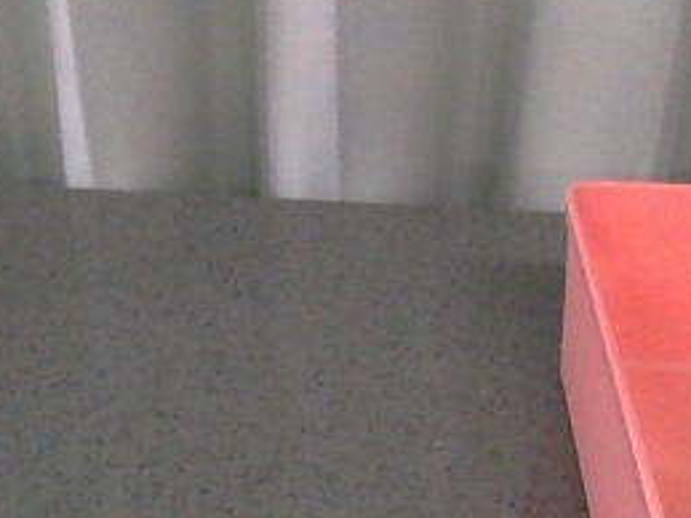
The camera is separated from pixel (529, 233) by 663 millimeters.
With pixel (601, 375) set to zero depth, pixel (289, 367) sits at 135 millimeters.
Comparing pixel (398, 116) with pixel (244, 329), the nearer to the camera is pixel (244, 329).
